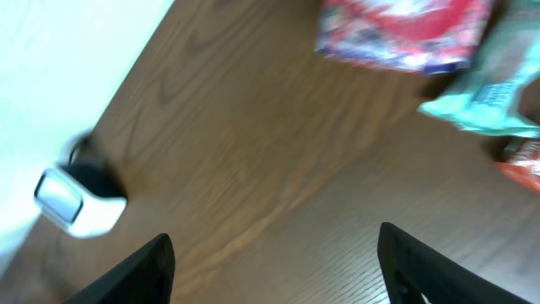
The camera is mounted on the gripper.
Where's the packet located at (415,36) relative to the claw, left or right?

right

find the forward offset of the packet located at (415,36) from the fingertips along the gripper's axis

0.179 m

